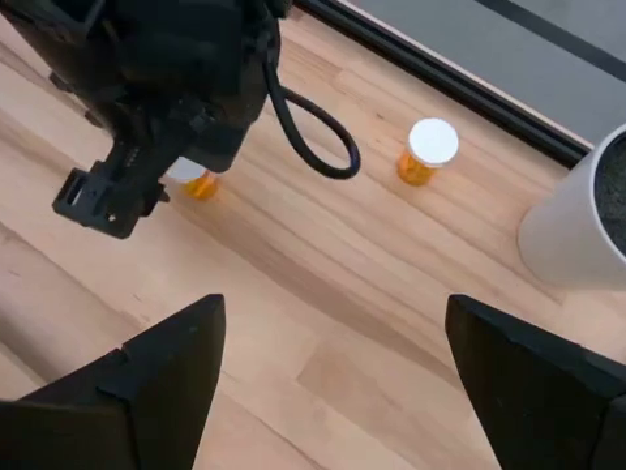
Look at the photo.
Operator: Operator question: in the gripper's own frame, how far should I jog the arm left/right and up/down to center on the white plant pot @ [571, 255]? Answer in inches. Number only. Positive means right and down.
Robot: 8.0, 2.9
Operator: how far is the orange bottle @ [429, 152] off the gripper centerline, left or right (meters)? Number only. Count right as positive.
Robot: 0.104
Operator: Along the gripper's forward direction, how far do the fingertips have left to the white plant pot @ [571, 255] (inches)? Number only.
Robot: 8.4
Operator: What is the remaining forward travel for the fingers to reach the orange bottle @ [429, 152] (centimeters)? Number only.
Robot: 28.6
